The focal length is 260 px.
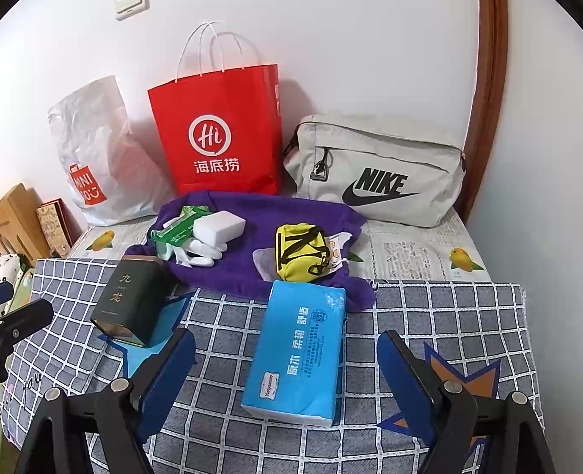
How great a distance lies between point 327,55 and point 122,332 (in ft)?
2.02

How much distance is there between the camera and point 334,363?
0.23m

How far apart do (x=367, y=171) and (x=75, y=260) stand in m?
0.60

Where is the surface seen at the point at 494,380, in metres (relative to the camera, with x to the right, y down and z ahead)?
(0.276, 0.183, 0.229)

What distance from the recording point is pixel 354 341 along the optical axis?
300 millimetres

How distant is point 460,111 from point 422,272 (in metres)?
0.44

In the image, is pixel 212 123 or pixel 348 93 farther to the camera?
pixel 348 93

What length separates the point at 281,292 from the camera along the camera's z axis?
298 mm

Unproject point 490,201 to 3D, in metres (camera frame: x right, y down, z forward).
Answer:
(0.504, -0.103, 0.518)

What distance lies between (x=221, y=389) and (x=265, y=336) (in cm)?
9.2

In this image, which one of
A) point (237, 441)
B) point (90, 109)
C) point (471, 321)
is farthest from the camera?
point (90, 109)

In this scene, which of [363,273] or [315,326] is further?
[363,273]

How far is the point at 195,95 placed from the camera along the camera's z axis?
39.4cm

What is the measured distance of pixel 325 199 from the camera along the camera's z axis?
1.575 feet

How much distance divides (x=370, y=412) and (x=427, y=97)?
62.8 centimetres

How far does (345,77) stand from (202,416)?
0.64 m

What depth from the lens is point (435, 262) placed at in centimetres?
39.8

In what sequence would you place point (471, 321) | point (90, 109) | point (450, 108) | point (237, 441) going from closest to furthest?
point (237, 441), point (471, 321), point (90, 109), point (450, 108)

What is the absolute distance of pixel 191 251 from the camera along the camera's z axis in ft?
1.29

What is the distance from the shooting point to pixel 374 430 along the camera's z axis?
0.690 ft

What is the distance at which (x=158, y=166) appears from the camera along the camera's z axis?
0.54 metres

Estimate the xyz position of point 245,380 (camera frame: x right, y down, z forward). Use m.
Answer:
(-0.054, 0.168, 0.270)

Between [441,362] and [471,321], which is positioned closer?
[441,362]
